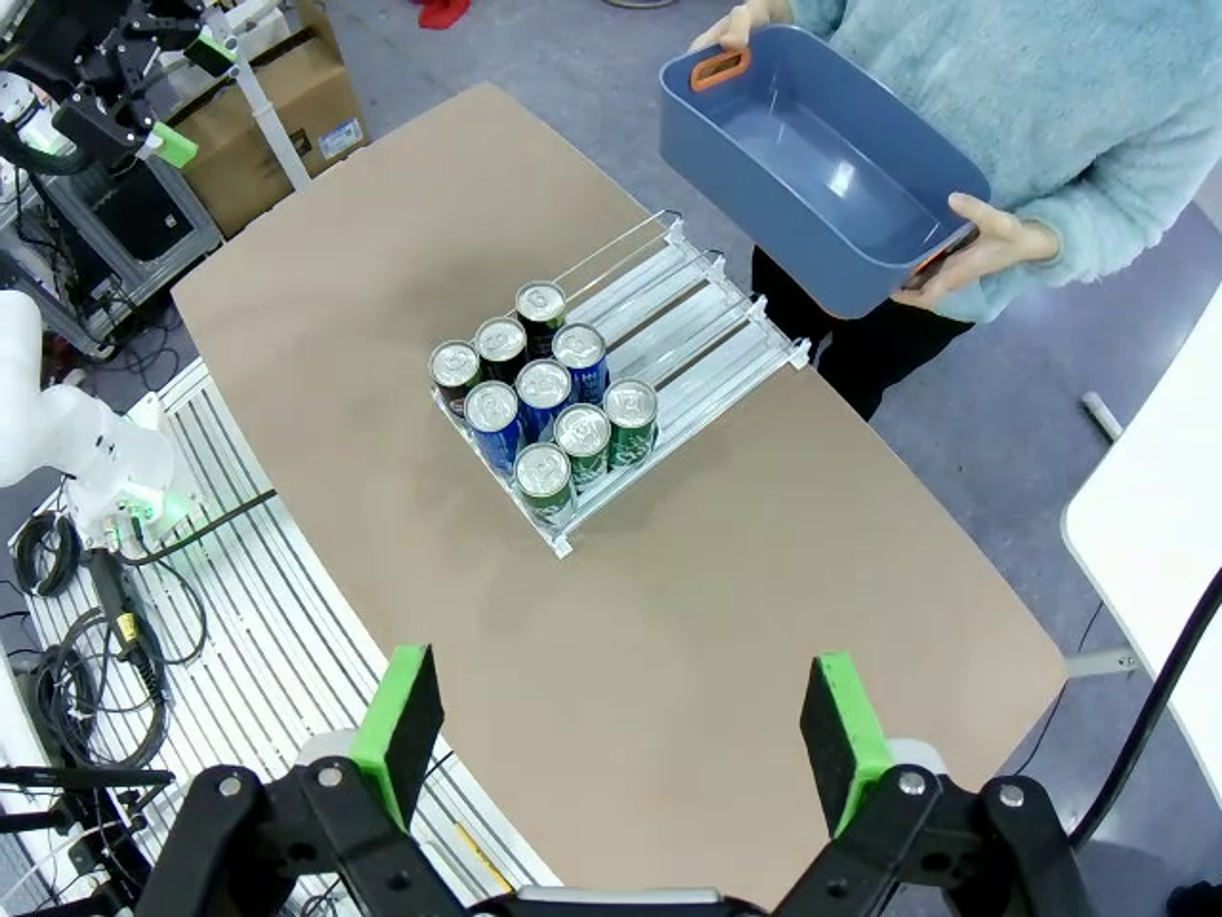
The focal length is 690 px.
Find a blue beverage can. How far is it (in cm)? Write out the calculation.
Position in the image: (545, 386)
Edges: (522, 403), (569, 394)
Apparent size = √((569 − 522)² + (403 − 394)²) = 48 px
Physical size ≈ 4.5 cm
Distance from the camera = focal length × physical size / apparent size = 690 × 4.5 / 48 = 64.7 cm
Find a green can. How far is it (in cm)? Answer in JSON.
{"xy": [631, 402], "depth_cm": 63.6}
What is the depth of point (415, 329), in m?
0.822
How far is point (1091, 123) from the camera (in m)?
0.455
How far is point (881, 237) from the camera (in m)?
0.602
